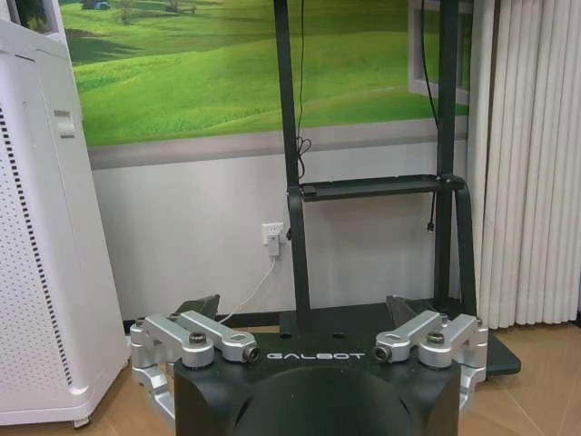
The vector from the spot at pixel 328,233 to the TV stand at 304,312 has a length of 0.37 m.
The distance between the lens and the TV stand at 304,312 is 1.09 m.
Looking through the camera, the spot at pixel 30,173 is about 0.81 m away.
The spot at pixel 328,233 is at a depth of 1.36 m.
